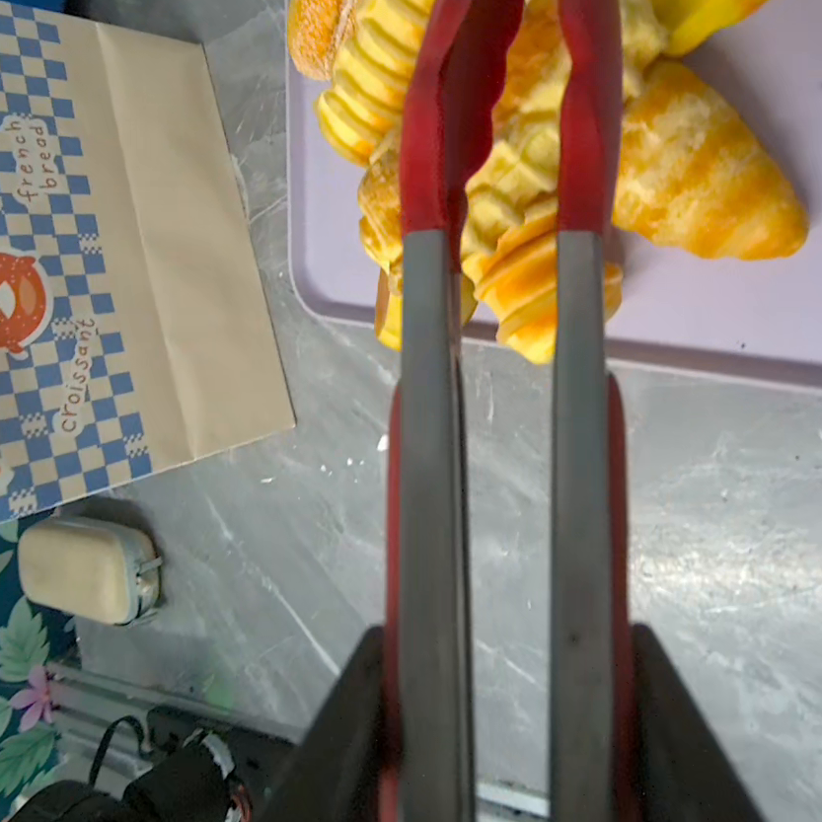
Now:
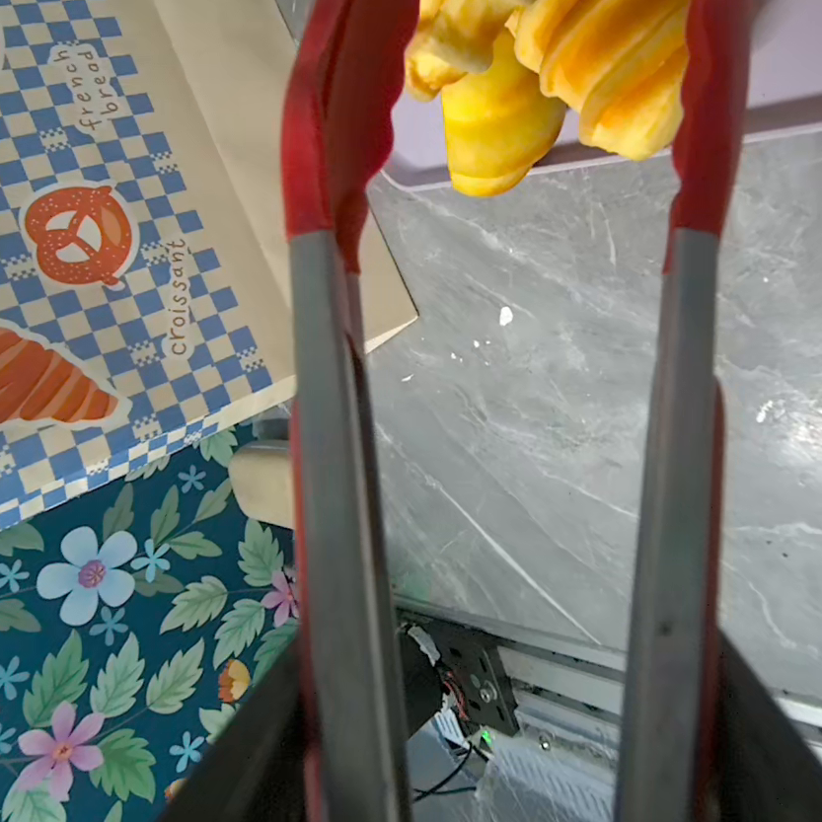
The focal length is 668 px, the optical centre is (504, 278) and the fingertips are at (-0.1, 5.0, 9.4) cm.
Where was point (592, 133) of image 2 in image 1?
[507, 339]
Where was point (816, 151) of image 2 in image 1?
[650, 380]
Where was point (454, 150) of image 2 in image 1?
[381, 299]
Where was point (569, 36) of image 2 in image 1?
[505, 270]
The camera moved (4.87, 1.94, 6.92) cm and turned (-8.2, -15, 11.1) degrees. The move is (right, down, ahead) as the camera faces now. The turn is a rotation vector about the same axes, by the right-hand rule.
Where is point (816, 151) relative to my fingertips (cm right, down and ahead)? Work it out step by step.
Match in image 1: (650, 380)
Lens distortion: small, but non-square pixels can throw off triangulation
Depth ≈ 22.4 cm
Right of the camera ≈ 10.4 cm
Down from the camera ≈ -4.0 cm
From the fingertips = (right, down, depth) - fingertips = (10.4, -4.0, 22.4) - (-0.1, 5.0, 9.4) = (10.5, -9.0, 13.0) cm
Would the fingertips close on that exact spot? no
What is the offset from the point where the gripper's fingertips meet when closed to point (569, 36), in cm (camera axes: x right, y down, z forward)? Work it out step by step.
Match in image 1: (505, 270)
Lens distortion: small, but non-square pixels can throw off triangulation
Depth ≈ 20.7 cm
Right of the camera ≈ 2.0 cm
Down from the camera ≈ -7.1 cm
From the fingertips = (right, down, depth) - fingertips = (2.0, -7.1, 20.7) - (-0.1, 5.0, 9.4) = (2.1, -12.1, 11.3) cm
Would the fingertips close on that exact spot? no
